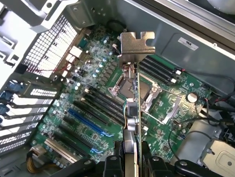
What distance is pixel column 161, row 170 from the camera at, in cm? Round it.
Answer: Depth: 8 centimeters.
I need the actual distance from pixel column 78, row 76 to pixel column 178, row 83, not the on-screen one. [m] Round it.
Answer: Roughly 0.23 meters.
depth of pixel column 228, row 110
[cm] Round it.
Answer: It's roughly 32 centimeters from the lens.
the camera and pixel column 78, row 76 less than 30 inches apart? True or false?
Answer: True
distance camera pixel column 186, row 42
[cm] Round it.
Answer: Estimated at 23 centimeters.
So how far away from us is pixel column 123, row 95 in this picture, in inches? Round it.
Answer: It's roughly 13 inches from the lens.
